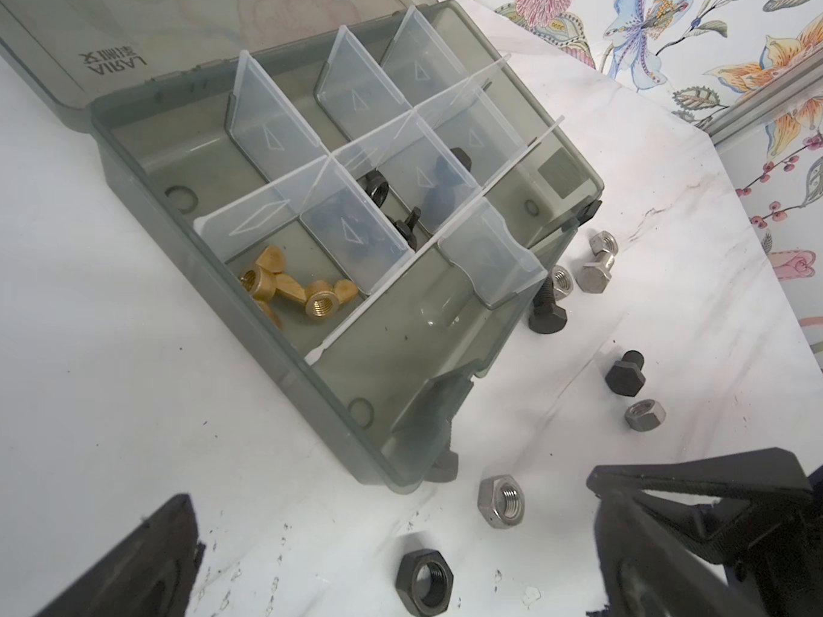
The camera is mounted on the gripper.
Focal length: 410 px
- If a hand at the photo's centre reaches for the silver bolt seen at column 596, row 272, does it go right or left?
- right
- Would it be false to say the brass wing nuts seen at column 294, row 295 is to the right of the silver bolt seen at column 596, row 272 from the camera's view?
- yes
